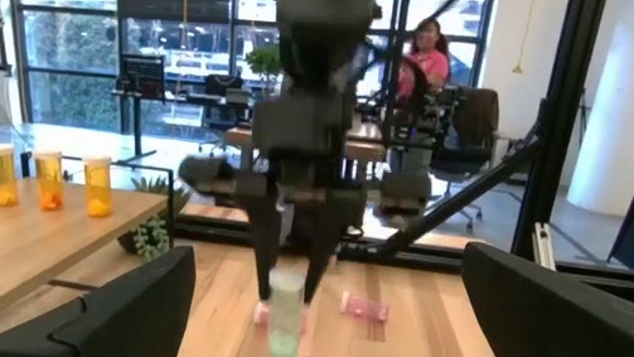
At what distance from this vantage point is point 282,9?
24.8 cm

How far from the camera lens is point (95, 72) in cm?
446.5

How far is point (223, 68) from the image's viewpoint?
14.325 ft

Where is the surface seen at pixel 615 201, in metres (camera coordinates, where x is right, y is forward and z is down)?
(2.672, 3.801, 0.207)

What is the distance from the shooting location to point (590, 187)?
386.6 centimetres

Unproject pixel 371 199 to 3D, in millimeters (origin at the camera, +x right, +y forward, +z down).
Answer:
(38, 297, 16)

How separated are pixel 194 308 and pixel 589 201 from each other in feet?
14.075

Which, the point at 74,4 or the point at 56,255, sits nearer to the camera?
the point at 56,255

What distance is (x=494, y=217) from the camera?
364.3 centimetres

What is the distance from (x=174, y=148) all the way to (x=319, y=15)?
452.2 cm

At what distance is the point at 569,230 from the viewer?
357.5 cm

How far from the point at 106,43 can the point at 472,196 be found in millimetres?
4785

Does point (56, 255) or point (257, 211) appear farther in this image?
point (56, 255)

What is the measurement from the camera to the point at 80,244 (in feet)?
1.108

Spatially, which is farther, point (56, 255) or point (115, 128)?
point (115, 128)

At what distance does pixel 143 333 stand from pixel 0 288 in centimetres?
26.2

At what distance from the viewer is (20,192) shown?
43.9cm

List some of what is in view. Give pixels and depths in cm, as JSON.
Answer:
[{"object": "green bottle", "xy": [286, 314], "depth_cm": 27.6}]
